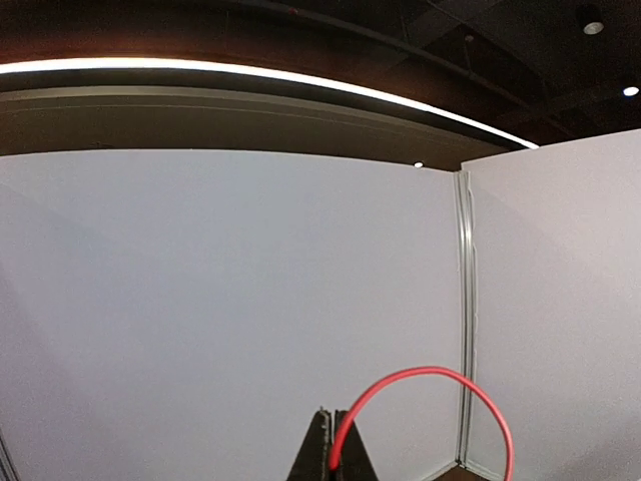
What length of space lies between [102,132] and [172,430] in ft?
9.085

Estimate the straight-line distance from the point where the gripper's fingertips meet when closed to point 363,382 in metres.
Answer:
0.723

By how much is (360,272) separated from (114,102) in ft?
8.600

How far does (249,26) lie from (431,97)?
191.2 cm

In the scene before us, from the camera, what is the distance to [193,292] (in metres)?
0.585

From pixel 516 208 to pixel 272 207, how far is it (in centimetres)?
62.7

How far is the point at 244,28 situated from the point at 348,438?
2.891m

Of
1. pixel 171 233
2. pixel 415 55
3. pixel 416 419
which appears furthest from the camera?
pixel 415 55

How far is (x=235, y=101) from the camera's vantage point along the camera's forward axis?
2.561 metres

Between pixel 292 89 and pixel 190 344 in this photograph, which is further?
pixel 292 89

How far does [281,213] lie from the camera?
2.223 feet

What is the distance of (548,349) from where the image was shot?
2.360ft

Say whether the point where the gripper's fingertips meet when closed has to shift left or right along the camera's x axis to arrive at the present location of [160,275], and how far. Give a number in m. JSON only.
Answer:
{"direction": "left", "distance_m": 0.304}

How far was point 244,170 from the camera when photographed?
0.642m

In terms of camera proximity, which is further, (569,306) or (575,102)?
(575,102)

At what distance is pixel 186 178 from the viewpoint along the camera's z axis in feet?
1.913

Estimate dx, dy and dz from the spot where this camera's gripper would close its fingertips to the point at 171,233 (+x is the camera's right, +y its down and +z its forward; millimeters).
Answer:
(-286, -83, 474)

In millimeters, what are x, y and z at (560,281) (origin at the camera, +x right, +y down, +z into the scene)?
(569, 74, 696)

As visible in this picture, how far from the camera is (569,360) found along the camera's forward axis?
2.177ft

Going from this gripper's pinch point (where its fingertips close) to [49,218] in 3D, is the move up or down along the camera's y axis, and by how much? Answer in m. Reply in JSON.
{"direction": "up", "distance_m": 0.109}

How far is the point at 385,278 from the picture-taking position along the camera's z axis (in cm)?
80.4

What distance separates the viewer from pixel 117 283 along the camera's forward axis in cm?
51.4

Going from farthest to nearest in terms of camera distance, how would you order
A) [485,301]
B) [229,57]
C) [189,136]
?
[189,136]
[229,57]
[485,301]

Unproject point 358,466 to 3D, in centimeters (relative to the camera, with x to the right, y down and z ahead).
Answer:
(0.6, 4.7, 6.3)

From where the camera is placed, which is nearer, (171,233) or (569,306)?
(171,233)

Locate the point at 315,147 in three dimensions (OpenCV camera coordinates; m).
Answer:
(-0.126, -0.995, 3.163)

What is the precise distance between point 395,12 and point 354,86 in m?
0.691
